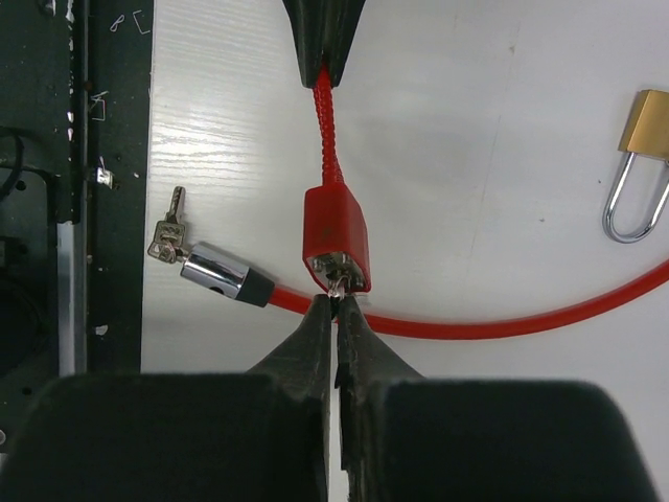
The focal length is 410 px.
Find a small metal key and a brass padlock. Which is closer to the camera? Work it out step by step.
Small metal key: pixel (165, 248), depth ≈ 26.1 cm
Brass padlock: pixel (644, 138), depth ≈ 30.5 cm
Compare the depths: 26.1 < 30.5
Answer: small metal key
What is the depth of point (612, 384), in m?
0.375
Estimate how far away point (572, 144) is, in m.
0.310
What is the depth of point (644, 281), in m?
0.346
